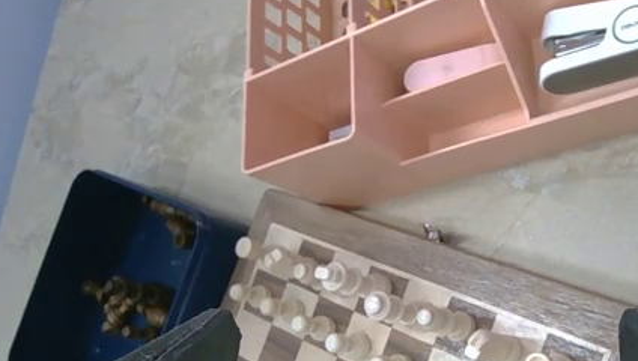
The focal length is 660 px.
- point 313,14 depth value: 49.7cm
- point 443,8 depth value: 34.4cm
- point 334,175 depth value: 39.9cm
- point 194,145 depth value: 59.0cm
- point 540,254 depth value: 35.0cm
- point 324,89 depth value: 41.8cm
